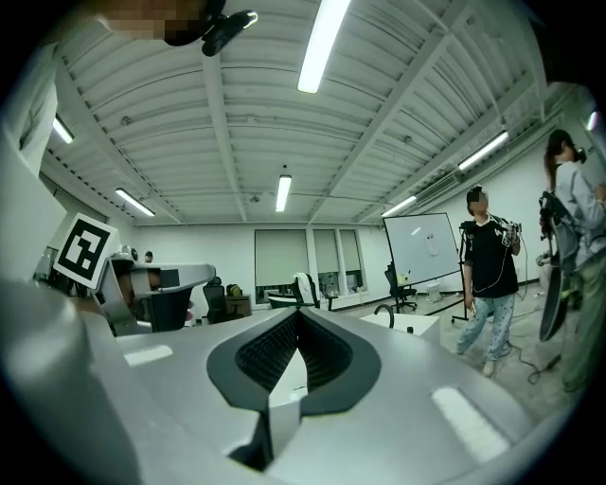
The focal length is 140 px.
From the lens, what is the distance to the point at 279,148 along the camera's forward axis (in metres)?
1.84

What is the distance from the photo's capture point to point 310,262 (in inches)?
158.47

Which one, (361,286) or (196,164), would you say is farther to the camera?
(361,286)

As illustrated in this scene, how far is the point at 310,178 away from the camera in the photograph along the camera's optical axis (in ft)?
8.44

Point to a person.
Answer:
(488, 275)

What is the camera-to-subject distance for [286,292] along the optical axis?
375.1 cm

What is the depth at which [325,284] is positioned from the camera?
13.359 ft

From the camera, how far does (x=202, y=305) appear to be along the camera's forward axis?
286.2 centimetres

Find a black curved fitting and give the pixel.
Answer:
[392,318]

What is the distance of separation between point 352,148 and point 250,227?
3.19m

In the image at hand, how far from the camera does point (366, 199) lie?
3483mm

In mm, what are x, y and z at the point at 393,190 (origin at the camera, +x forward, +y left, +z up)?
(3028, -2194, 1151)

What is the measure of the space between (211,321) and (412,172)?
470.9 cm

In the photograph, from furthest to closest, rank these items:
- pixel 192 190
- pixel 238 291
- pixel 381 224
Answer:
pixel 381 224 → pixel 238 291 → pixel 192 190

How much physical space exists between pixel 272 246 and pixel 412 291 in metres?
3.75

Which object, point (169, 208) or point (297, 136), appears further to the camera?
point (169, 208)

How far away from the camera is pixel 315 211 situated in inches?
141.19

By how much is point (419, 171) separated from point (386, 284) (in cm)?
349.7

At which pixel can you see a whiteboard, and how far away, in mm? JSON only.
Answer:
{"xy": [423, 246], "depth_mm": 1515}

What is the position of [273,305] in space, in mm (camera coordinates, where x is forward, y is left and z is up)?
(3000, 650, -1493)
